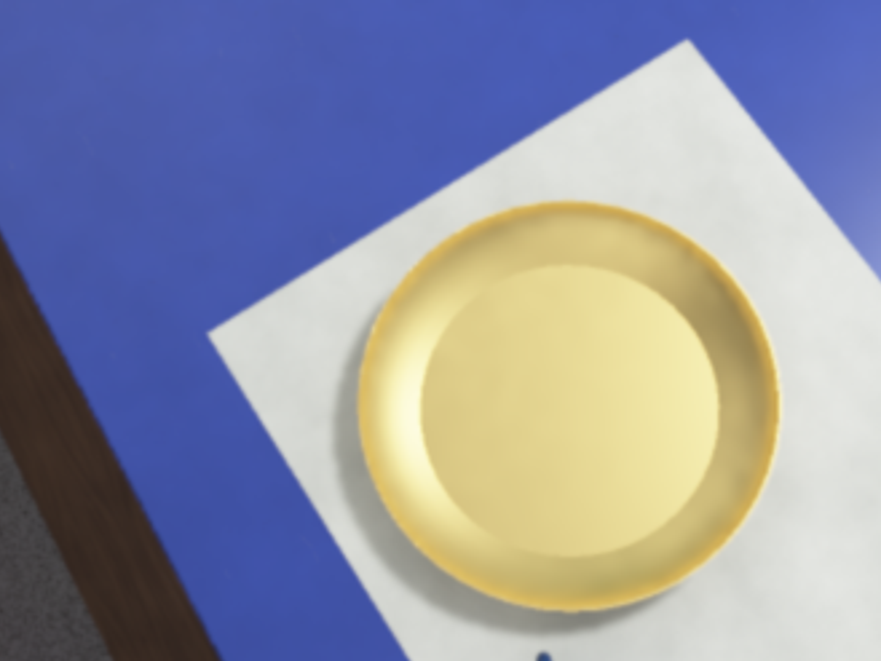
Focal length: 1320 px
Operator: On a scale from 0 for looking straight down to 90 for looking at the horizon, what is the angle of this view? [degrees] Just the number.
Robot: 18
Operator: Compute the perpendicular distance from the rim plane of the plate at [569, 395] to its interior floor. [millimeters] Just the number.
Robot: 28
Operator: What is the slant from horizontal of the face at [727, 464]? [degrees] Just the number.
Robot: 26
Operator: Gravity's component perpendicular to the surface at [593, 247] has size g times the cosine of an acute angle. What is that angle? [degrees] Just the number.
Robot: 27
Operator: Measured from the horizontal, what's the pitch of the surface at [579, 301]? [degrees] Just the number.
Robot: 0
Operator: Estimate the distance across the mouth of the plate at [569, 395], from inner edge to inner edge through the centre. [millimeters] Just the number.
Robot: 270
